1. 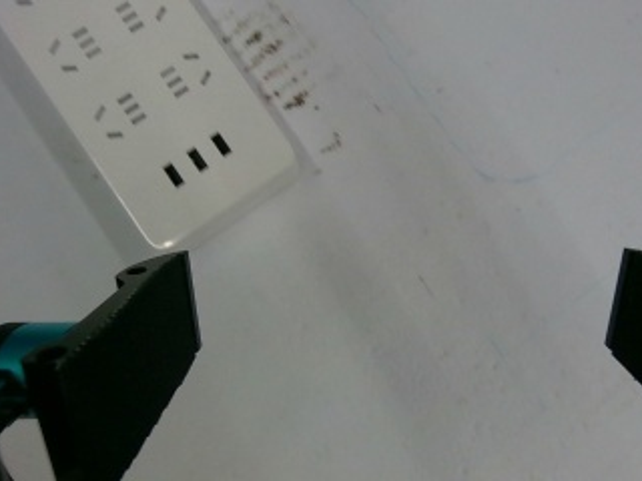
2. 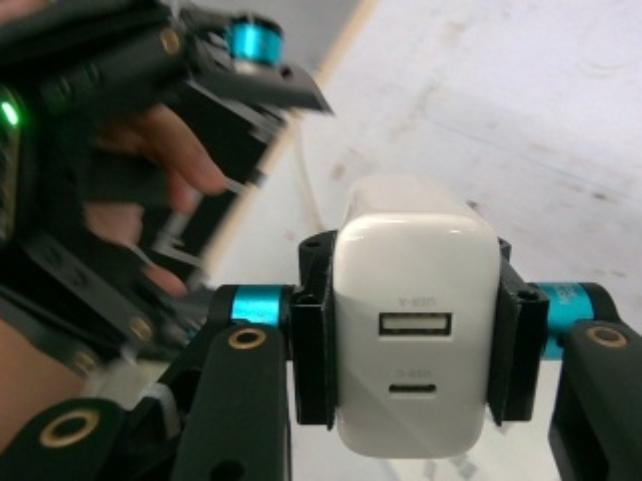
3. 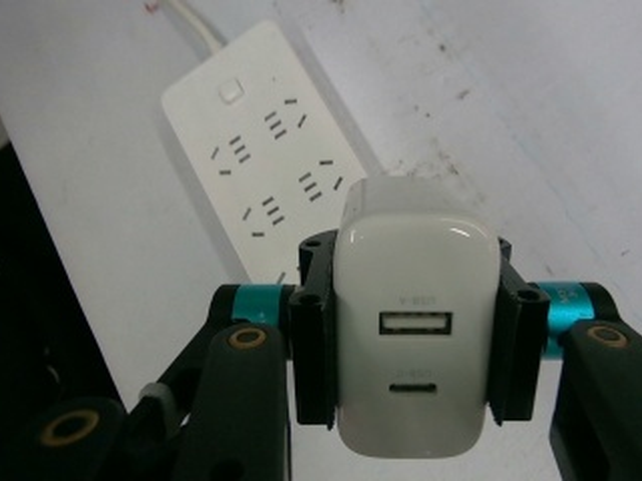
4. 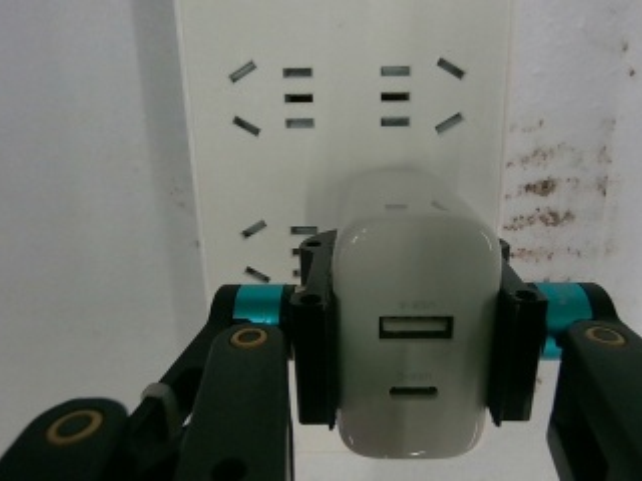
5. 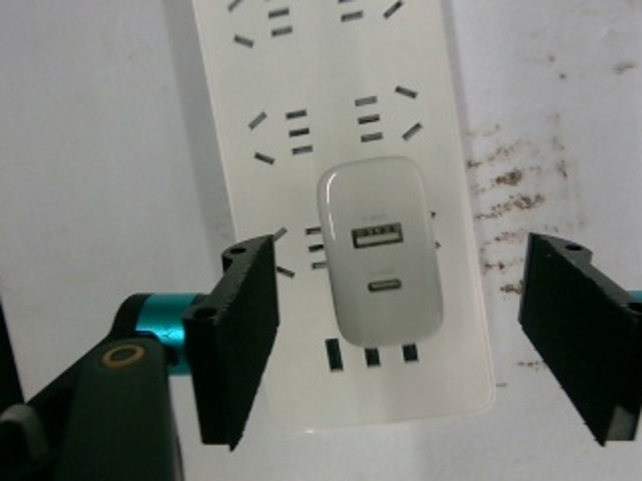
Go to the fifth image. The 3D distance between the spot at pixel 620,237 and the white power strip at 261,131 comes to 14.8 cm.
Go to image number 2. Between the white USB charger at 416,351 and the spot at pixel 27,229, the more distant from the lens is the spot at pixel 27,229.
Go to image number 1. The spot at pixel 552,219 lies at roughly 24.6 cm from the camera.
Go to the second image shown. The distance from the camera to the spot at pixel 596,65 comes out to 23.2 cm.
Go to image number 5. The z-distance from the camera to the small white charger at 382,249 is 14.2 cm.
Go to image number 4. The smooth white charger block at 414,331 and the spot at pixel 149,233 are 11.4 cm apart.
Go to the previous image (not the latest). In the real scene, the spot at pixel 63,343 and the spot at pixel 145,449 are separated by 13.9 cm, point to point.
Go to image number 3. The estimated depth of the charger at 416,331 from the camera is 8.1 cm.
